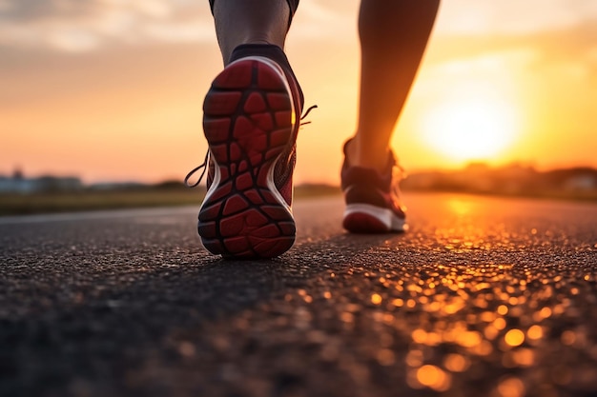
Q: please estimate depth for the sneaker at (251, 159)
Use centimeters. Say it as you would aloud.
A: One hundred twenty-four centimetres
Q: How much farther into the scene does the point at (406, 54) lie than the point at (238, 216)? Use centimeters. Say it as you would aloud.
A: Forty-nine centimetres
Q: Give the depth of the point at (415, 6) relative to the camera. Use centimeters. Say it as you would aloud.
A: One hundred sixty-eight centimetres
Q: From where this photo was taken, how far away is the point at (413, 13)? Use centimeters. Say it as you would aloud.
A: One hundred sixty-nine centimetres
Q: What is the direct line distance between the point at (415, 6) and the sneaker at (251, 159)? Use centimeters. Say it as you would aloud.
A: Fifty-eight centimetres
